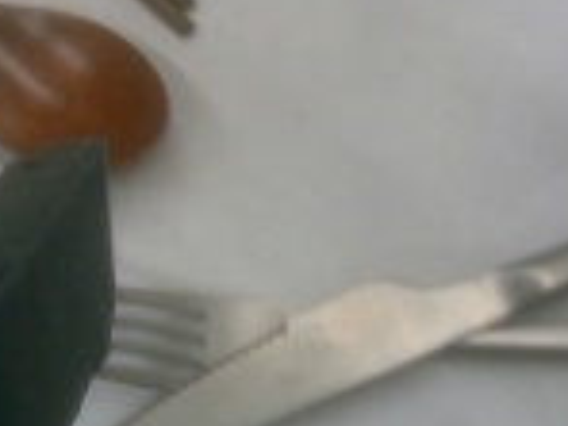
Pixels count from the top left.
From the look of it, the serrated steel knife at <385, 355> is 19.3 cm from the camera.
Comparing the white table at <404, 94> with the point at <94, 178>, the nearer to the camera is the point at <94, 178>.
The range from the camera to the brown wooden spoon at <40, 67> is 20.7 cm.
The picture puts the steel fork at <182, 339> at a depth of 19.9 cm.
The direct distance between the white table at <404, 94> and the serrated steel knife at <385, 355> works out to 7.1 cm.
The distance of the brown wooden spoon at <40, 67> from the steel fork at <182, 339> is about 7.6 cm.
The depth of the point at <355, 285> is 20.6 cm.
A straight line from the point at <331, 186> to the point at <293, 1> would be 5.7 cm long.
